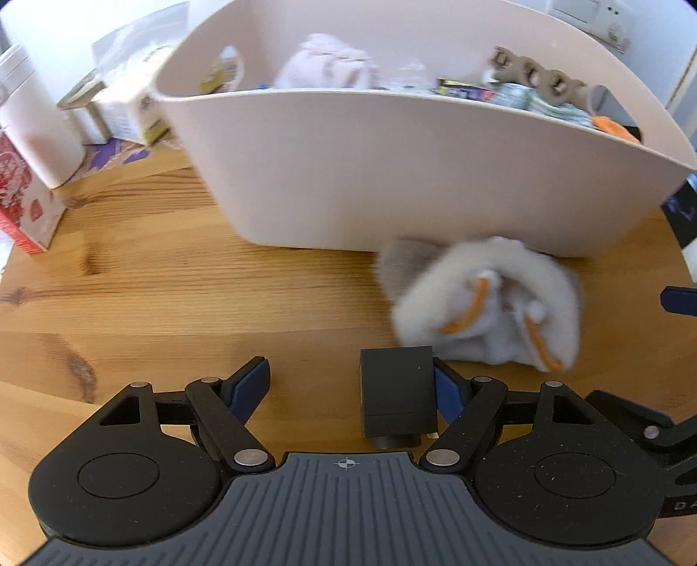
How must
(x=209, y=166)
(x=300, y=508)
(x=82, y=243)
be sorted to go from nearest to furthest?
1. (x=300, y=508)
2. (x=209, y=166)
3. (x=82, y=243)

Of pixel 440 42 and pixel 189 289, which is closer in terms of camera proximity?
pixel 189 289

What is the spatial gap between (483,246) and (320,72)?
115 millimetres

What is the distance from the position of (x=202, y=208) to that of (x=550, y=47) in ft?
1.083

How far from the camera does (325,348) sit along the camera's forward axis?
17.5cm

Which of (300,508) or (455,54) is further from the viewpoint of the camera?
(455,54)

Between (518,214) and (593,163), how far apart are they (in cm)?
4.5

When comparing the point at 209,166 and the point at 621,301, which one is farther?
the point at 621,301

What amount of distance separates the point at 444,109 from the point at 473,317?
8.7cm

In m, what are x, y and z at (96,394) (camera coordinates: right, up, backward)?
(-0.168, -0.071, -0.160)

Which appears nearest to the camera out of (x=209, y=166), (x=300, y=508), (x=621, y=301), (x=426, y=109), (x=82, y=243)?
(x=300, y=508)

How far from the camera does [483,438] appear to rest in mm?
70

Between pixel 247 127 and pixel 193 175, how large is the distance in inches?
6.72

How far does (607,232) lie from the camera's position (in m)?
0.140

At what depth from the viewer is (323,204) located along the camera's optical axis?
5.48 inches

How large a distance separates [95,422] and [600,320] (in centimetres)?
27.0

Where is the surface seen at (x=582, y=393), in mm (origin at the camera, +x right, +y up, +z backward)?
(147, -66, -156)

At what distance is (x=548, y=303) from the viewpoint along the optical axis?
136 mm

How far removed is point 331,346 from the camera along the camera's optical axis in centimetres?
17.5

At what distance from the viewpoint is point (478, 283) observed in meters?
0.132

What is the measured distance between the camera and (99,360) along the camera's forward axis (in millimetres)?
170

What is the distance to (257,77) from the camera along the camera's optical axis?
0.222 meters

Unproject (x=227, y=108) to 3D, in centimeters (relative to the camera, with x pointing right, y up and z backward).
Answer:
(-3.9, 5.8, -8.9)
